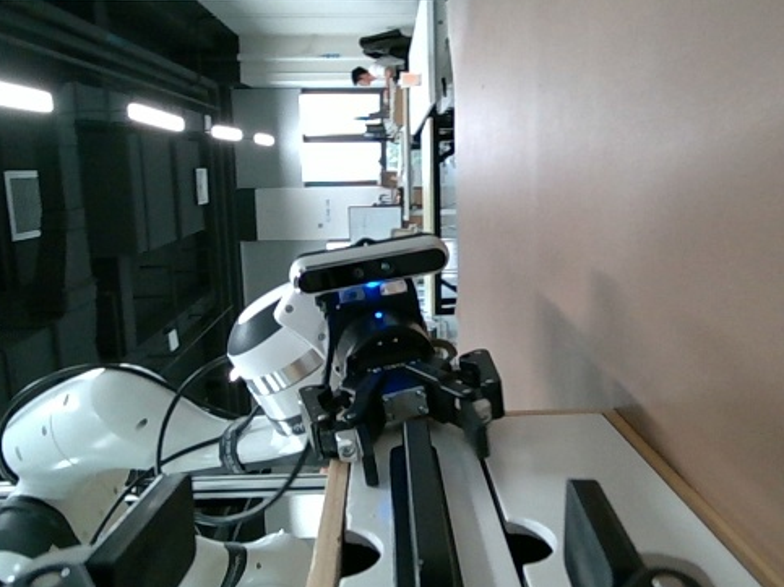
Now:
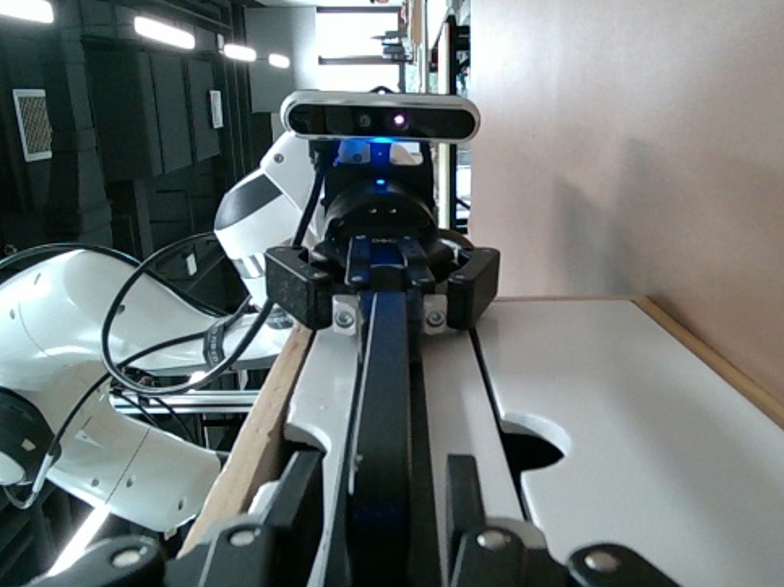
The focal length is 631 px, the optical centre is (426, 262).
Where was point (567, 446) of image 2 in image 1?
[554, 544]
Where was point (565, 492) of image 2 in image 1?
[556, 581]
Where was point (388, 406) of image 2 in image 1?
[436, 524]
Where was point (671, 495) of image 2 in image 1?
hidden
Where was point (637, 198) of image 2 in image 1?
[604, 325]
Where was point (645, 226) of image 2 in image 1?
[611, 349]
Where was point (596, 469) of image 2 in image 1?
hidden
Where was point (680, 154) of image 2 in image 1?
[635, 300]
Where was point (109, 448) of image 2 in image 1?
hidden
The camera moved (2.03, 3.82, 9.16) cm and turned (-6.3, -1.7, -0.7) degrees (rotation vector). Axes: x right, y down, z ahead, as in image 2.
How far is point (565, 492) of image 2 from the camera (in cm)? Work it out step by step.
Same point in image 1: (556, 581)
Lens distortion: small
Corrected for the turn = (556, 581) rotated by (6.3, 1.7, 0.7) degrees = (566, 501)
Shift in y = 501 - 492 = 9 px, too small to triangulate
Depth by eye ≈ 18.7 cm
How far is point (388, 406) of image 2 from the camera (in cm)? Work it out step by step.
Same point in image 1: (436, 524)
Lens distortion: small
Corrected for the turn = (436, 524) rotated by (6.3, 1.7, 0.7) degrees = (451, 446)
Shift in x = 451 - 388 = 63 px
Pixels from centre = 451 - 426 = 25 px
Depth = (focal length * move right - pixels from centre * move ahead) / shift = (631 * 2.03 - 25 * 9.16) / 63 = (1280.93 - 229) / 63 = 1051.93 / 63 = 16.7 cm
